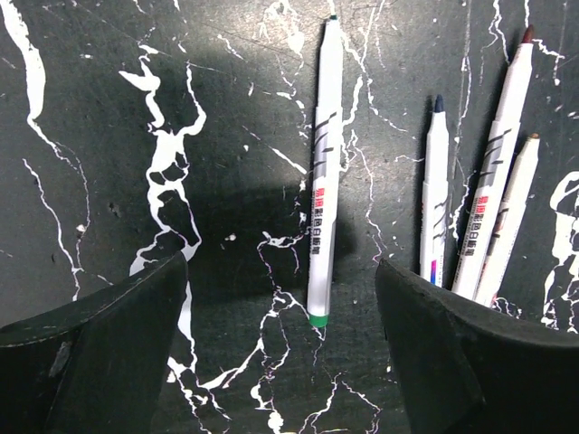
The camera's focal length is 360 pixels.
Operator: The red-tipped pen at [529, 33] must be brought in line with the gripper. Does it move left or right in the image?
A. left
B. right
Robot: A.
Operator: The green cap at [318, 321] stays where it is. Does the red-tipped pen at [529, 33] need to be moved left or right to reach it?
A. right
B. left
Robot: B.
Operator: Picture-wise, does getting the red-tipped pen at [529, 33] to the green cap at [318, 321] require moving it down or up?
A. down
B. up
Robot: A.
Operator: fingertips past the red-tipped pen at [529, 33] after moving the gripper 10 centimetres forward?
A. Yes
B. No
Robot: A.
